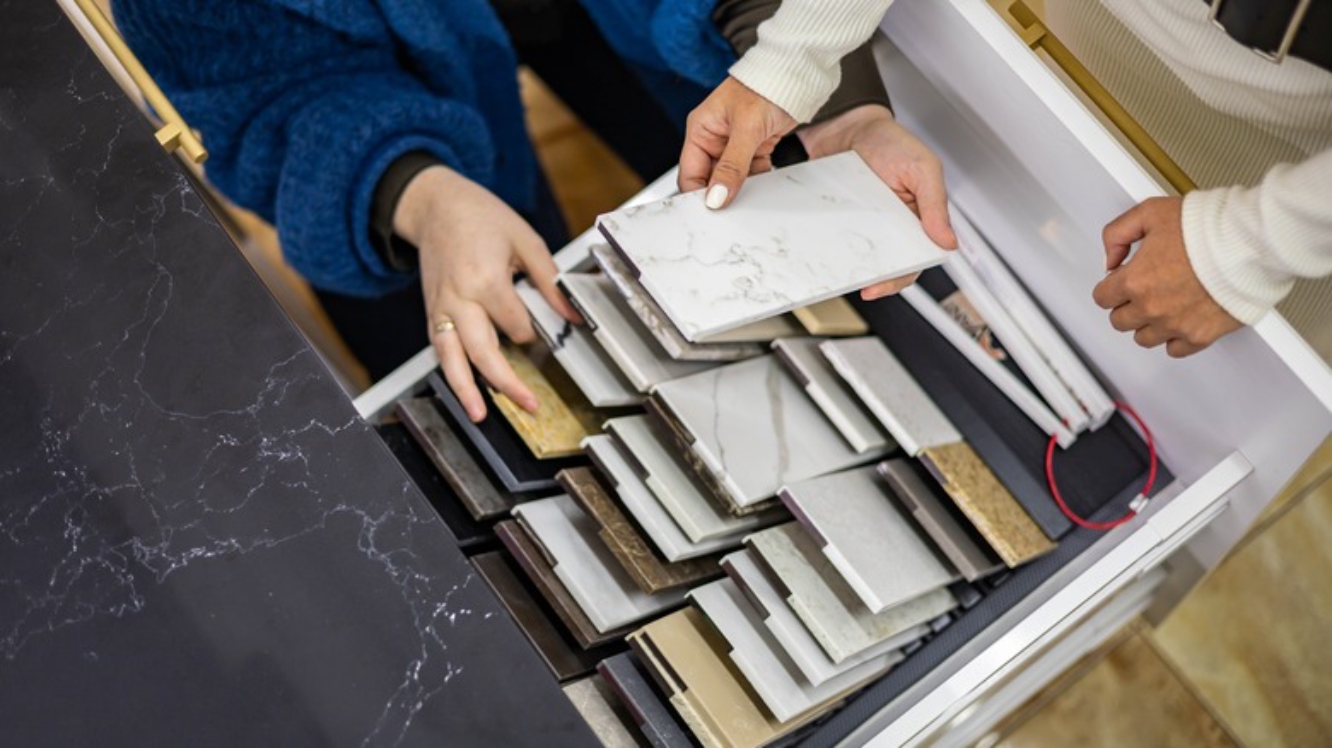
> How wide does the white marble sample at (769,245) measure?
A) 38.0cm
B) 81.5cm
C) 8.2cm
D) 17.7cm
C) 8.2cm
